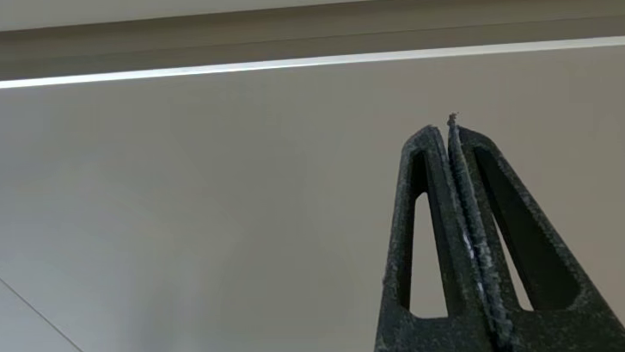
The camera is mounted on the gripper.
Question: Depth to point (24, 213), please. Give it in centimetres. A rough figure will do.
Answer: 37 cm

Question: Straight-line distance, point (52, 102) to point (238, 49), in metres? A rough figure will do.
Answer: 0.10 m

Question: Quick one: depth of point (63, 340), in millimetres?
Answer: 502 mm

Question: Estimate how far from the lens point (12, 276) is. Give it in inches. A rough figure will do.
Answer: 17 in

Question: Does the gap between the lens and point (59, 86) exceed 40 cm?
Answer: no

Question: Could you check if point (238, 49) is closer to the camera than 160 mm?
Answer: no

